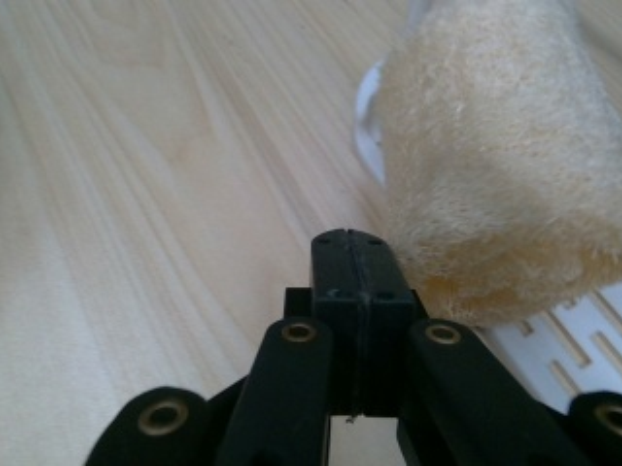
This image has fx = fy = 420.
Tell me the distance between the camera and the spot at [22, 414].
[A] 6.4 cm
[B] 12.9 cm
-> [B]
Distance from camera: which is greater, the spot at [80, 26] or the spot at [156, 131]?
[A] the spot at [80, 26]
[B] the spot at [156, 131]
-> [A]
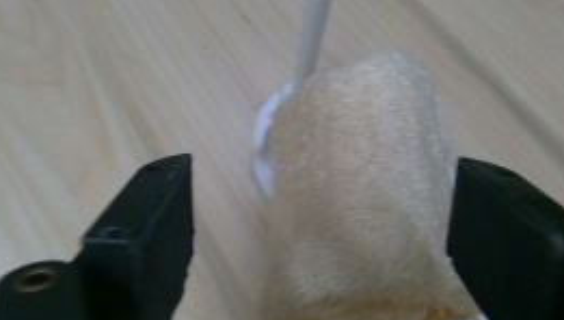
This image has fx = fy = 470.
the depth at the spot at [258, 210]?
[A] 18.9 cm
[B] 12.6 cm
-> [A]
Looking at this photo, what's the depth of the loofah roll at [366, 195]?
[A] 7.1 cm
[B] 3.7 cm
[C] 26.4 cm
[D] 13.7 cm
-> [D]
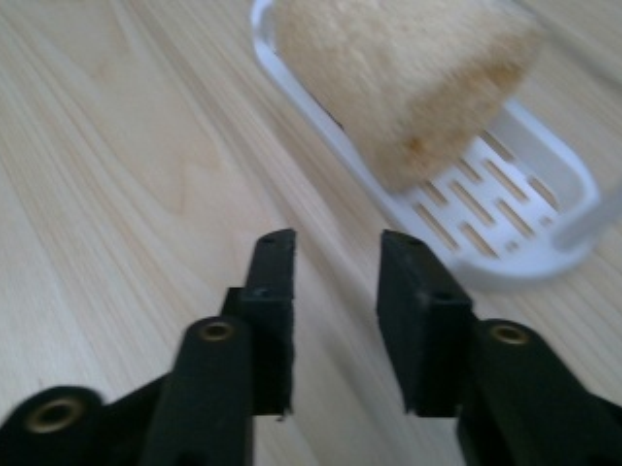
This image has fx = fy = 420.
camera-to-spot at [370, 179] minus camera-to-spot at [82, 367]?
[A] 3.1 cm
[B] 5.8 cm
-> [A]
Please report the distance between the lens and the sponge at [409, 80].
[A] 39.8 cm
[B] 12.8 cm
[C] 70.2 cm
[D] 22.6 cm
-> [B]
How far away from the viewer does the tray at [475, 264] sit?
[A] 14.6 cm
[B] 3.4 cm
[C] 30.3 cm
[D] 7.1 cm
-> [A]
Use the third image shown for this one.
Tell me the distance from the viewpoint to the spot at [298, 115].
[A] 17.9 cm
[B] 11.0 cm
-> [A]
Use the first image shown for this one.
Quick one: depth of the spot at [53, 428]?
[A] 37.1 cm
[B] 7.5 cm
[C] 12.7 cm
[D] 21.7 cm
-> [C]
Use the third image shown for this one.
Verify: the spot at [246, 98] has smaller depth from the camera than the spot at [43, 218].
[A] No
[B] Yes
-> [A]
